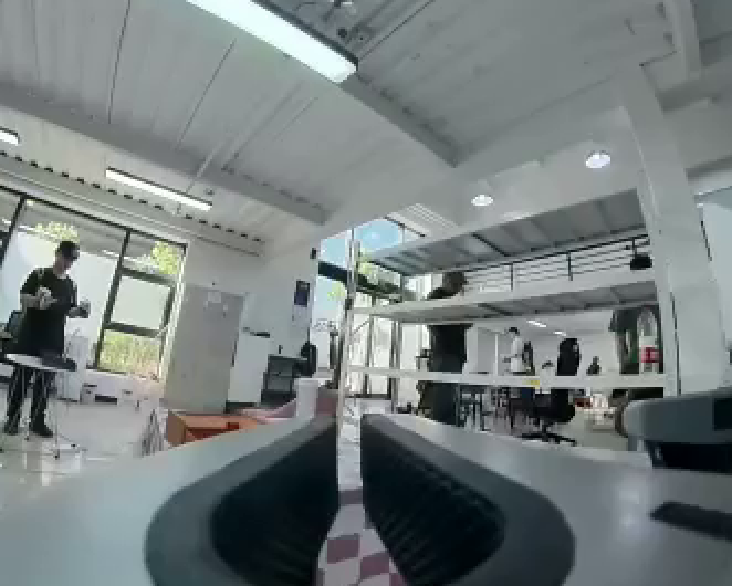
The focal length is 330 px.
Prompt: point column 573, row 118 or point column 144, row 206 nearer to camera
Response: Point column 573, row 118.

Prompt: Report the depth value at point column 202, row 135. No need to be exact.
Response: 2.7 m.

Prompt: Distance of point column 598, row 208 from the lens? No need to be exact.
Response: 1.6 m.

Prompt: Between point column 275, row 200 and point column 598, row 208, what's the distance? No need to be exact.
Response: 3.3 m.

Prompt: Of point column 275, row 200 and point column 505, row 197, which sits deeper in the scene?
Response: Point column 505, row 197.

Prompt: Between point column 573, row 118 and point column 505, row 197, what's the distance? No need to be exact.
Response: 6.1 m.

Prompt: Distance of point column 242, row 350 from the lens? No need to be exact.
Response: 4.8 m.

